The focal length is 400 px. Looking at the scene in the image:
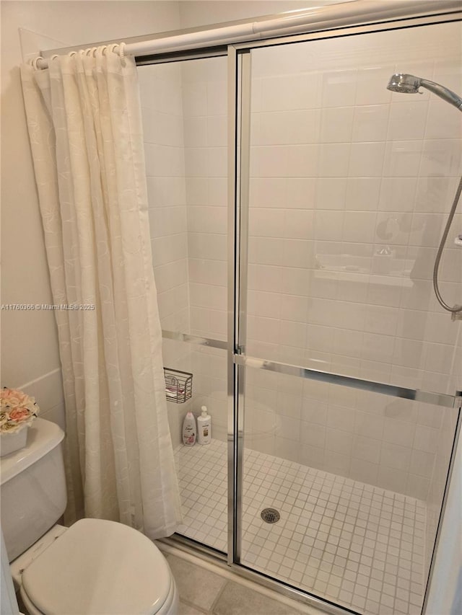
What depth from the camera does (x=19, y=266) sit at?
4.70 ft

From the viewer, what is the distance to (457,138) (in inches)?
58.9

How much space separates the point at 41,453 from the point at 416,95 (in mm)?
1846

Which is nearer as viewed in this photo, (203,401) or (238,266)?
(238,266)

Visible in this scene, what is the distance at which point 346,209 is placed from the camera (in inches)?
68.6

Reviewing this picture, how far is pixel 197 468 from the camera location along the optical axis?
209 centimetres

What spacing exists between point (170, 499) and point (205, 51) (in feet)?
5.42

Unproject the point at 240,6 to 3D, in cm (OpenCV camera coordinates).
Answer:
(4, -136, 182)

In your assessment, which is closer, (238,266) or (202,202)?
(238,266)

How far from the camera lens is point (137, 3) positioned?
5.69ft

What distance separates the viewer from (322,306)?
190 centimetres

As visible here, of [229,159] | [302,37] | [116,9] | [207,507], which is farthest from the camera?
[207,507]

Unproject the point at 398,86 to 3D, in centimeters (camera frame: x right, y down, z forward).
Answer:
(60, -80, 146)

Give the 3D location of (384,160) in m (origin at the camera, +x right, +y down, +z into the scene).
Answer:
(0.62, -0.59, 1.63)

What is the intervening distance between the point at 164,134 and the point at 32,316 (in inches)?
38.9

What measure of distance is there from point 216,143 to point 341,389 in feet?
4.23

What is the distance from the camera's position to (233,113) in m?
1.27

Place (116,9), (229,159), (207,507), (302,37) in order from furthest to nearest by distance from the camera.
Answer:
(207,507) > (116,9) > (229,159) > (302,37)

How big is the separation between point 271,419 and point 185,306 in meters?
0.73

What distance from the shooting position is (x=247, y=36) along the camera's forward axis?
1116mm

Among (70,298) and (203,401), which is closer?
(70,298)

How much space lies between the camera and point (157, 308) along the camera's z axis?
1.49 metres

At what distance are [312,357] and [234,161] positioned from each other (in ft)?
3.27
